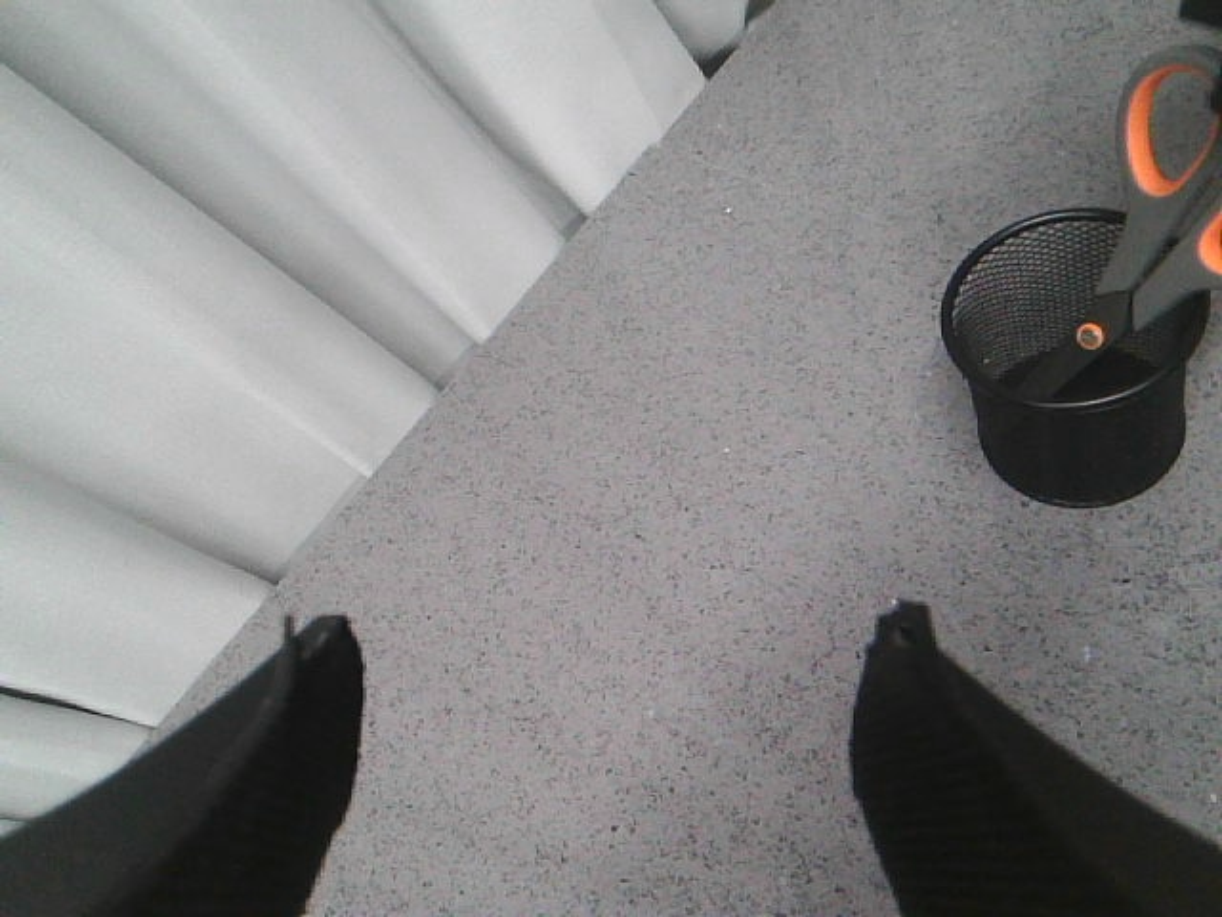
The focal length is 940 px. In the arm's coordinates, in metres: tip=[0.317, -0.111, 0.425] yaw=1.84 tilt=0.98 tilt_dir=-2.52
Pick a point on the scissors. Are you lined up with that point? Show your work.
Scissors: at (1169, 249)
Where the gripper would land if lowered vertically: (967, 896)
Gap right in the picture ≈ 0.114 m
Gap up in the picture ≈ 0.191 m
Picture right, in the arm's axes = (cos(yaw), sin(yaw)) = (cos(1.84), sin(1.84)) = (-0.266, 0.964)
Picture up, in the arm's axes = (-sin(yaw), cos(yaw)) = (-0.964, -0.266)
Move = gap right × picture right + gap up × picture up = 0.114 × (-0.266, 0.964) + 0.191 × (-0.964, -0.266) = (-0.214, 0.059) m
Target = tip + move = (0.317, -0.111) + (-0.214, 0.059) = (0.103, -0.052) m
Length of the move = √((-0.214)² + 0.059²) = 0.222 m
Lined up (within 0.02 m)? 0.222 ≥ 0.02, so no
